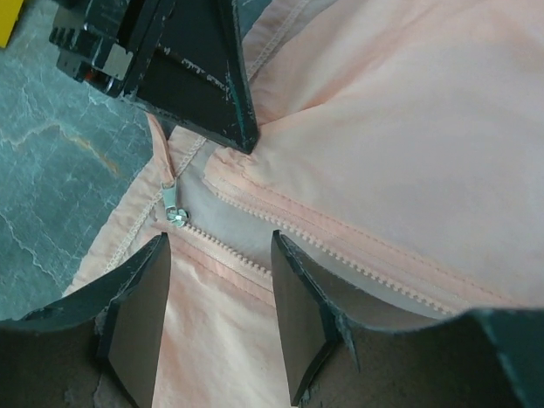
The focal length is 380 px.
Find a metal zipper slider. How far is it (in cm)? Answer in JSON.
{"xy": [175, 215], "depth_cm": 21.5}
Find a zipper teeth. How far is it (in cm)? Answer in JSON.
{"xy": [260, 215], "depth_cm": 19.6}
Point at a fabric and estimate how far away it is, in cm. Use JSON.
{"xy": [420, 165], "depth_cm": 16.9}
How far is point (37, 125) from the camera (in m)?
0.281
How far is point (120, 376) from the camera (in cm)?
7.9
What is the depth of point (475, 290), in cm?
15.3
